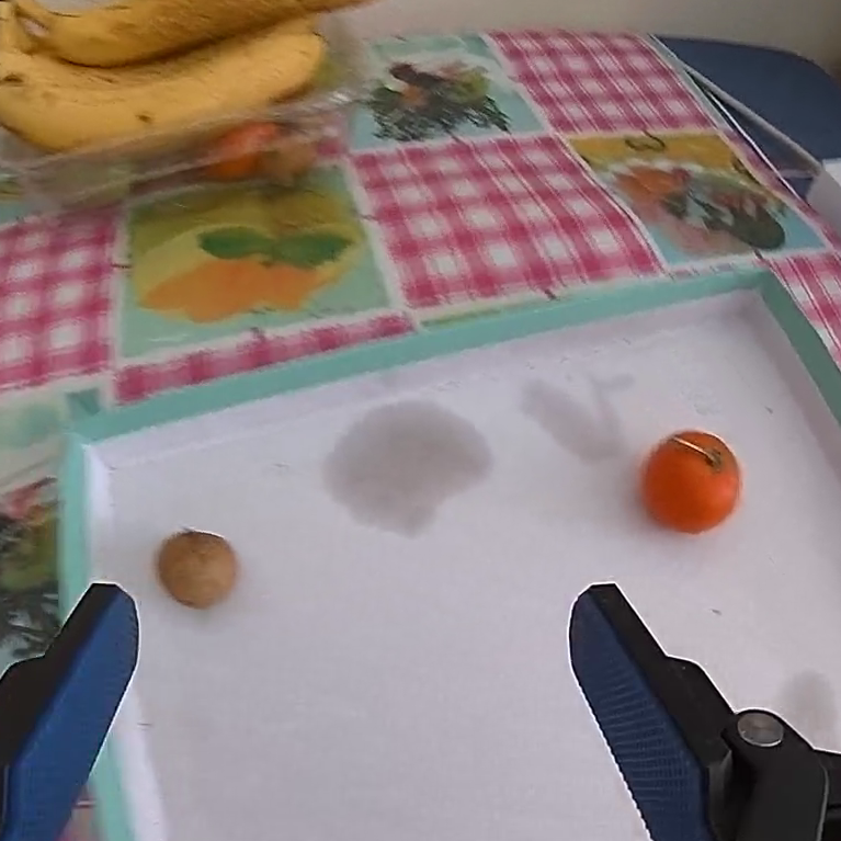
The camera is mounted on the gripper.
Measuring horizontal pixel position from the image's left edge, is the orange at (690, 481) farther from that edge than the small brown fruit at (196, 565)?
yes
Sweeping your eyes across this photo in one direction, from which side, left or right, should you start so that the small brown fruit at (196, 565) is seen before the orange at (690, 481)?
left
